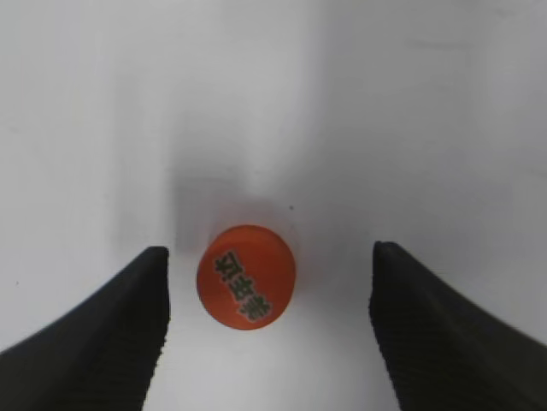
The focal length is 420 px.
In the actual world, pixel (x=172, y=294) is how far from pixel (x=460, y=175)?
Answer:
9.5 cm
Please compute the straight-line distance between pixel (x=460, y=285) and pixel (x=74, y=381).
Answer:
10.3 cm
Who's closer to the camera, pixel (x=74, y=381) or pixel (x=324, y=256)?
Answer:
pixel (x=74, y=381)
